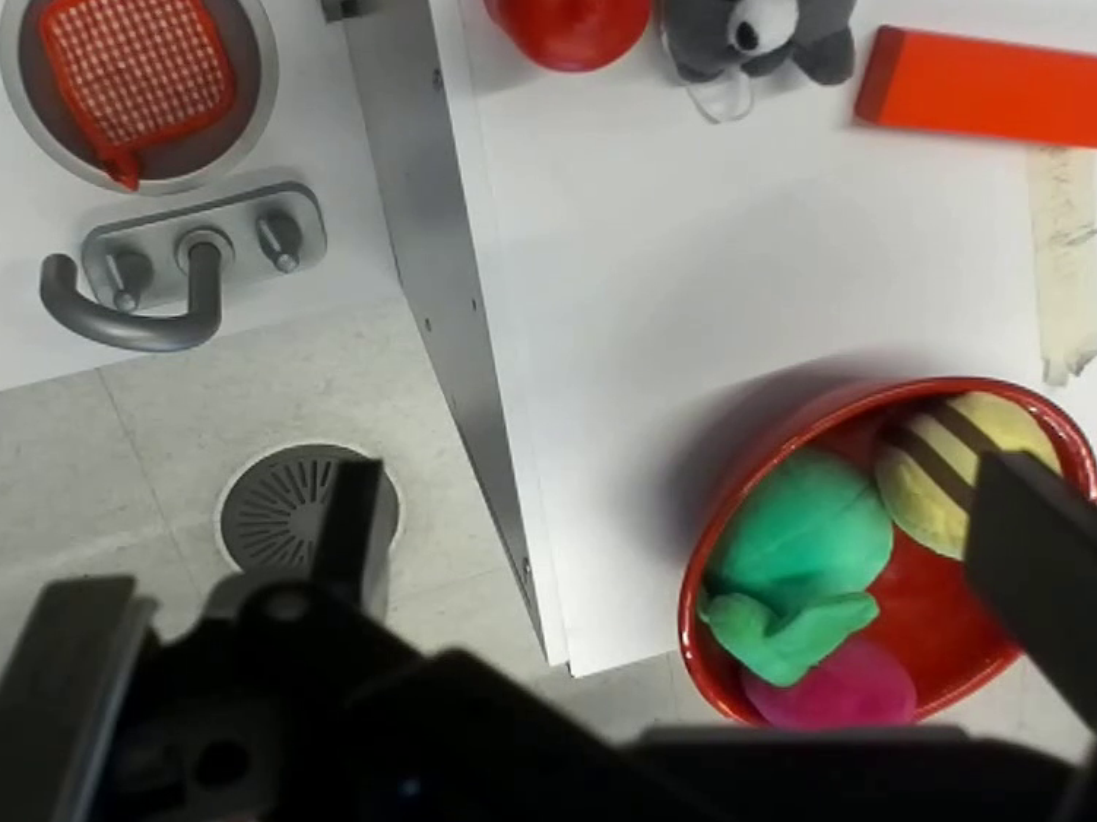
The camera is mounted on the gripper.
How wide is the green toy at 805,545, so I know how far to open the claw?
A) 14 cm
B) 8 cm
B
